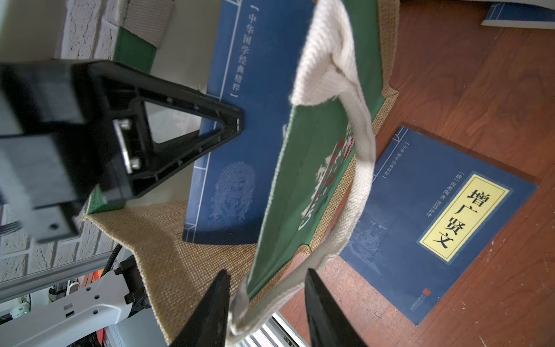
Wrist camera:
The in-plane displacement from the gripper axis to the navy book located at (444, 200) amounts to 20.4 cm to the right and 4.4 cm down.
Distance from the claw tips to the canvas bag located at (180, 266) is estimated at 10.8 cm.
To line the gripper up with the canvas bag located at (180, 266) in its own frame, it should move 7.9 cm to the left and 5.3 cm down.
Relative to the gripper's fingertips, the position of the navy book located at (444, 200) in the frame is higher.
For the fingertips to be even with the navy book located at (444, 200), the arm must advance 13.3 cm.
